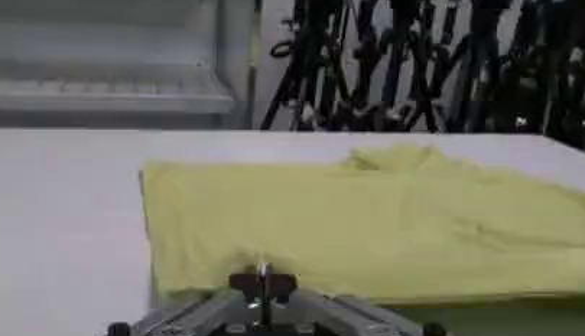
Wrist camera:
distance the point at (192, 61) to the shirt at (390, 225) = 45.1 in
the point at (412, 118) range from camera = 65.7 in
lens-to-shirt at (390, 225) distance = 19.2 in
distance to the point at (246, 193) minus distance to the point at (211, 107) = -24.7 in
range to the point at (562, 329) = 14.4 in
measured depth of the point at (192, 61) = 58.3 in
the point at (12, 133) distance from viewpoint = 24.4 in
